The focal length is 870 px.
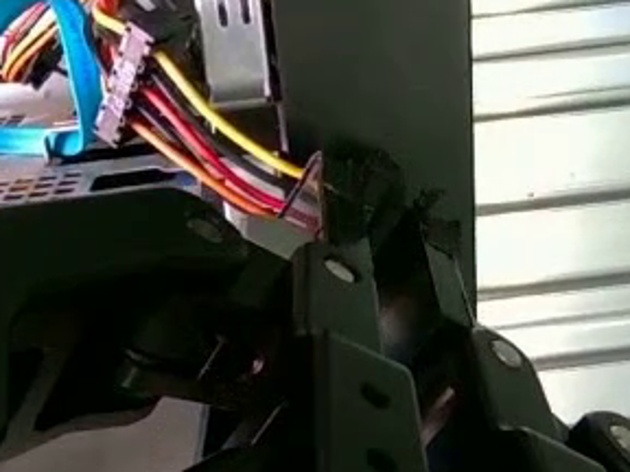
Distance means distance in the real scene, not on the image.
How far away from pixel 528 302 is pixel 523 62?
0.106 m

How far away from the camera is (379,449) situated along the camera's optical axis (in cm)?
8.5

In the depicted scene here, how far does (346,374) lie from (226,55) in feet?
0.289

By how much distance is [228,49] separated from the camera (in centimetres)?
16.5

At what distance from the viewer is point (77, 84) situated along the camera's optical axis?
0.220 metres

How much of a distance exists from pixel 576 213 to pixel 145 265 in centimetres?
29.8

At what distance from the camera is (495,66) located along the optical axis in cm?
34.5

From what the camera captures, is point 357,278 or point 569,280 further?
point 569,280

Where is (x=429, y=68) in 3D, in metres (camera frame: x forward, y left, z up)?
(0.165, -0.021, 0.031)

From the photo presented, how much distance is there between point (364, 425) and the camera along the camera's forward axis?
0.088m

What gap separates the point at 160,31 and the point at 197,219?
0.063 metres

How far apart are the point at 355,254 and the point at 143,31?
6.2 cm

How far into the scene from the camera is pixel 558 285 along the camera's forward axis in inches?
15.06

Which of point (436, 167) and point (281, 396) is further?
point (436, 167)

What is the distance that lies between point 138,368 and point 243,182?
6.4 cm

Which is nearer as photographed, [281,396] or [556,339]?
[281,396]

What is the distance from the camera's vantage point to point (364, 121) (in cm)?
16.7

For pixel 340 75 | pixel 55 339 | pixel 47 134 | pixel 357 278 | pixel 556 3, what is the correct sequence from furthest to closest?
pixel 556 3, pixel 47 134, pixel 340 75, pixel 357 278, pixel 55 339

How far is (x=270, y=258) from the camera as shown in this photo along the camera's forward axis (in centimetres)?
12.4

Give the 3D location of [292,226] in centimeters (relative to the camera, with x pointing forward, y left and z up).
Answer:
(15.9, 0.4, 0.2)

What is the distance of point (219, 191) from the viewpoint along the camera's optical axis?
0.551 feet

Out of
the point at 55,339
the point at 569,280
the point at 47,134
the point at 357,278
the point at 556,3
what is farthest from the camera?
the point at 569,280

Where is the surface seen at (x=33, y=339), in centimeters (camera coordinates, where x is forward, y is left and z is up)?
(9.2, 3.0, -1.1)
